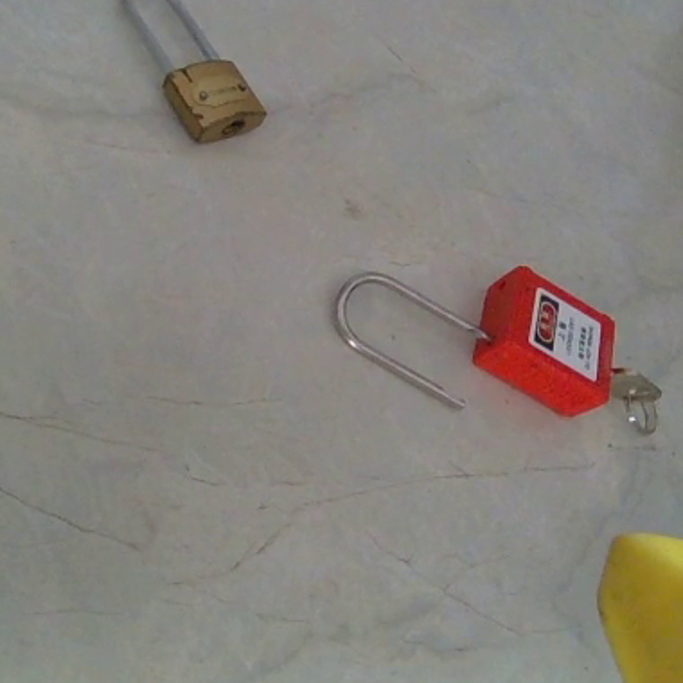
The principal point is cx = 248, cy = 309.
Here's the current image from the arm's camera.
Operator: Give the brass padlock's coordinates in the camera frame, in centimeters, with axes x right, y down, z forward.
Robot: (-1.1, -7.2, 24.8)
